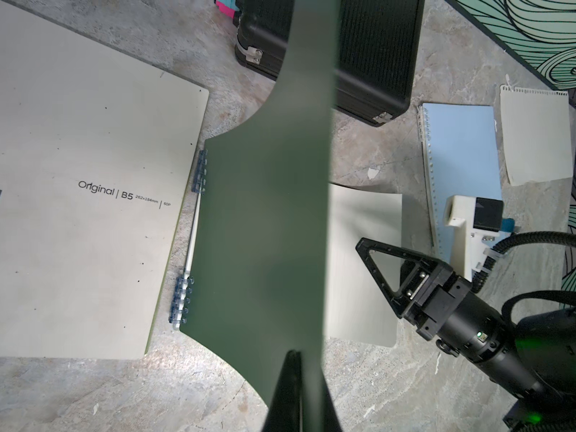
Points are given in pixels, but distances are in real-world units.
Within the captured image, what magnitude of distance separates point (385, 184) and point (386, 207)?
0.102 ft

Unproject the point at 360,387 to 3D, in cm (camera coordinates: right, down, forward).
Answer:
(10.2, 22.4, 32.7)

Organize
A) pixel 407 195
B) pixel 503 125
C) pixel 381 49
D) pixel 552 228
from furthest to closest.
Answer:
pixel 552 228 → pixel 503 125 → pixel 407 195 → pixel 381 49

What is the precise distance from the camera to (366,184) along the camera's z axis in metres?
0.336

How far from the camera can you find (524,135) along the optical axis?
18.00 inches

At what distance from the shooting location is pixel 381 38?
272mm

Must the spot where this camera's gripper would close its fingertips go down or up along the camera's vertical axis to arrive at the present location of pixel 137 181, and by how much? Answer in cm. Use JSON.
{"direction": "up", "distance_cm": 8.3}

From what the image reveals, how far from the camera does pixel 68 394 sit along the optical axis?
22.9 centimetres

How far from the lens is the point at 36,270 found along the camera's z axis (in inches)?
8.80

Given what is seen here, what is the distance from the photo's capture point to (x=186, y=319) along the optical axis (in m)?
0.246

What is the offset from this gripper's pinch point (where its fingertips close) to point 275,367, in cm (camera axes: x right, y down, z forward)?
(-1.1, 0.9, 0.9)

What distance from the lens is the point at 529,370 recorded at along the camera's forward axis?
7.79 inches

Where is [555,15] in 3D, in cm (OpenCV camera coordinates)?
(48.3, -33.9, 41.3)

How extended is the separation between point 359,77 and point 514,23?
43.9 cm

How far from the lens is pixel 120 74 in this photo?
247mm

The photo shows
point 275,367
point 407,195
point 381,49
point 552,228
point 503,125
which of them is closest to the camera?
point 275,367

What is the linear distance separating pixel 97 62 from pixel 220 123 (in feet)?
0.388

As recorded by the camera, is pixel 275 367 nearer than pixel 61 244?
Yes

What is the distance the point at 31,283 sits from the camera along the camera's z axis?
0.729 ft

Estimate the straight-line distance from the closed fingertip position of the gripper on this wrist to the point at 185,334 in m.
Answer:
0.210

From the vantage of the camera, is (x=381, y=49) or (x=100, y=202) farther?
(x=381, y=49)

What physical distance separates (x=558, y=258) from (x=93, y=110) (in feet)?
2.750

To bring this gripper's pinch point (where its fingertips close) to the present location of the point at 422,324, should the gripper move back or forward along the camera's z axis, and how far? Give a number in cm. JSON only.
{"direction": "forward", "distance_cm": 12.7}

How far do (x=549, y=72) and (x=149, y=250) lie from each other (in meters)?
0.829

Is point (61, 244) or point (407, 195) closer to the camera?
point (61, 244)

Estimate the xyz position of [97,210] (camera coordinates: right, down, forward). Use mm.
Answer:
(-178, -5, 238)

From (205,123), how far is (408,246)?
320mm
